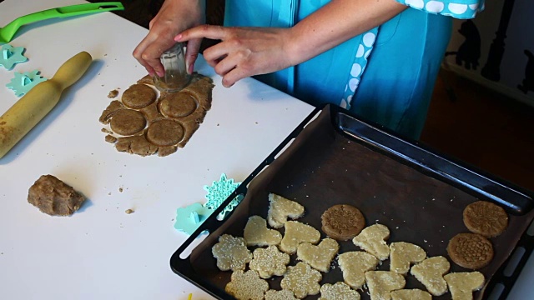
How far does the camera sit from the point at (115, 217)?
1.289 metres

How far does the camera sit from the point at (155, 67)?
1.434 metres

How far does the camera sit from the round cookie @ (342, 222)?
1.263 metres

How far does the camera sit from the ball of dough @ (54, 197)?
1.282 metres

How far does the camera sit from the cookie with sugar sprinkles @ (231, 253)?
1.222 metres

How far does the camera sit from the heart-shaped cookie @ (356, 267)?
1.224 metres

